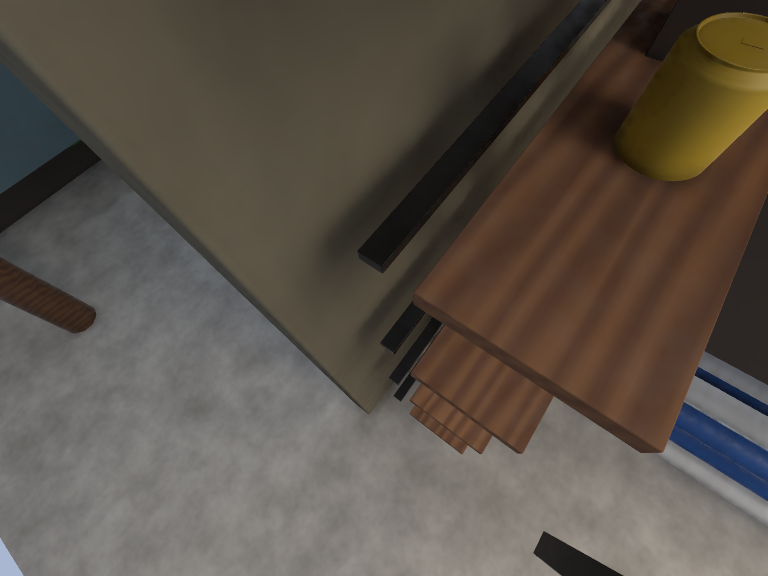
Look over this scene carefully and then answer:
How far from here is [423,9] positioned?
1.749 feet

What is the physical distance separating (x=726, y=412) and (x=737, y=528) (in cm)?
113.0

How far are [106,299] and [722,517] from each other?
4351 millimetres

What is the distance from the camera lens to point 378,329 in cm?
132.0

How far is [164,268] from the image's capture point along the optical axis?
288.1 cm

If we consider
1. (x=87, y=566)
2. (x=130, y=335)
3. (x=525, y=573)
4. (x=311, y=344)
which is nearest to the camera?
(x=311, y=344)

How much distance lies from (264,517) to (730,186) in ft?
8.184

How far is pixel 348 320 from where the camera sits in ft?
3.281

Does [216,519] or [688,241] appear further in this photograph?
[216,519]

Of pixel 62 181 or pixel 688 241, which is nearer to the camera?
pixel 688 241

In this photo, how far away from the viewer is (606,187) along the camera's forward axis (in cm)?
51.7

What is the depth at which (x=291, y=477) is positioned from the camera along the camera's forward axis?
215.8 centimetres

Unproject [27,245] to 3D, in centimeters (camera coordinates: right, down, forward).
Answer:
(-314.4, -37.5, 307.6)

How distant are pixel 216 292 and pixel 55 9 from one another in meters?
2.764

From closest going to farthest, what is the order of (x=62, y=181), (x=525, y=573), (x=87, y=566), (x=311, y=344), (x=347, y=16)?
(x=347, y=16) < (x=311, y=344) < (x=525, y=573) < (x=87, y=566) < (x=62, y=181)

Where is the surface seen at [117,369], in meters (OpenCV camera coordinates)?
(-1.933, 0.591, 2.530)

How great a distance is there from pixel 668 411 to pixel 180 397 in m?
2.734

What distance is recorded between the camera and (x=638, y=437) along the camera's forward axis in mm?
374

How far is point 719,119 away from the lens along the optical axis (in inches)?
16.62

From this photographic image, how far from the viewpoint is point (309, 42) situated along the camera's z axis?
1.313 feet

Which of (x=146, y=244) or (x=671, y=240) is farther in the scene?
(x=146, y=244)

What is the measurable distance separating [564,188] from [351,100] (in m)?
0.341

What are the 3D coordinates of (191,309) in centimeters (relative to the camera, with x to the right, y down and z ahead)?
(-149.1, 16.7, 270.2)
